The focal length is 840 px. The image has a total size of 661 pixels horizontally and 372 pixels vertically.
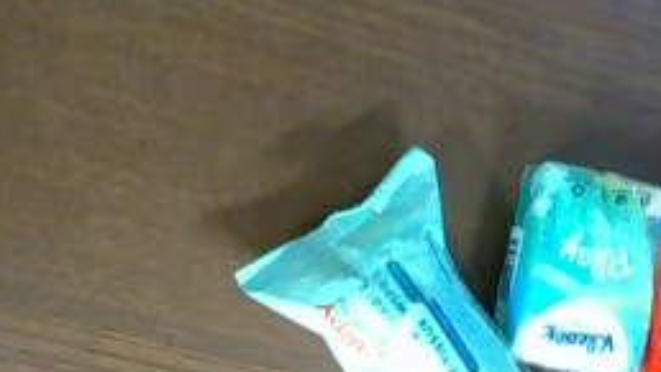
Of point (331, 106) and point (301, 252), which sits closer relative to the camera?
point (301, 252)

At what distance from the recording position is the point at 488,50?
352 millimetres

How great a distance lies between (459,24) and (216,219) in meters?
0.125

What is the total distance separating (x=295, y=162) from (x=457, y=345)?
0.313 feet

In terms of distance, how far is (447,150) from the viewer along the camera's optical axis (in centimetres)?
35.2

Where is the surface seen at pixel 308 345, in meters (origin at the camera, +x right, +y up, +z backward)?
(-0.010, -0.066, -0.347)

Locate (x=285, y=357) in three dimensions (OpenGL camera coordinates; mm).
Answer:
(-19, -72, -346)

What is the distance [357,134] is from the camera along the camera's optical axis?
0.346m

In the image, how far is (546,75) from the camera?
14.02 inches

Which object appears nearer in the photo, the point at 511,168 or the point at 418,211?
the point at 418,211

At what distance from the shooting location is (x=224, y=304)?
1.120ft

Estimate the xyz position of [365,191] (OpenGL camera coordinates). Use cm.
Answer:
(1.3, -0.2, -34.8)

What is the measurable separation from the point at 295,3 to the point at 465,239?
0.118 meters

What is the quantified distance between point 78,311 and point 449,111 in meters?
0.172

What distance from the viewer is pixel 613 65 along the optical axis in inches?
14.16

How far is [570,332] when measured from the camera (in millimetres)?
328

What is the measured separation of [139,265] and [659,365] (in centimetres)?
20.6

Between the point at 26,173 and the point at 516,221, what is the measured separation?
0.644 feet

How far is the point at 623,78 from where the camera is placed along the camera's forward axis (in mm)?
360

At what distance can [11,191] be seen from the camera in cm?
32.7

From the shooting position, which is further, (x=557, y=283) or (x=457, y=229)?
(x=457, y=229)
